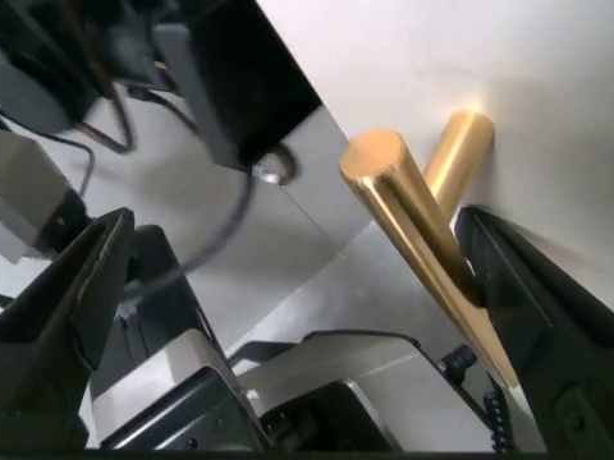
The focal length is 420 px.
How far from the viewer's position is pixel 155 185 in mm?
634

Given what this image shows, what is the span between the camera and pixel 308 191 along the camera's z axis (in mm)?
754

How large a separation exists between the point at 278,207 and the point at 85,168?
0.325 metres

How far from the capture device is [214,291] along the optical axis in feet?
2.717

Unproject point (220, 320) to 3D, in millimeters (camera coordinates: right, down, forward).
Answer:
(-187, 194, 891)

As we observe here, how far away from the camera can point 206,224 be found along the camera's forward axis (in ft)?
2.353

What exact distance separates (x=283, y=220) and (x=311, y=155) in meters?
0.139

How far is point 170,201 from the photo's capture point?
0.663 metres

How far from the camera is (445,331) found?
2.427ft

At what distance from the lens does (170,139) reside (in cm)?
59.5

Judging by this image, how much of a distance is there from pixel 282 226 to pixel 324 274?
18.5 cm

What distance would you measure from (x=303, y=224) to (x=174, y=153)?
288 millimetres

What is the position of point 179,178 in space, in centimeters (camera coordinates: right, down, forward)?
(-20.0, -8.2, 64.2)

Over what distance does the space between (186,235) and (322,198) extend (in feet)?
0.842

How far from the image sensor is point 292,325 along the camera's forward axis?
903 millimetres

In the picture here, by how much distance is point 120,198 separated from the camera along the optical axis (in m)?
0.630

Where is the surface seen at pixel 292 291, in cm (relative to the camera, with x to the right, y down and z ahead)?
(-3.4, 13.4, 91.5)
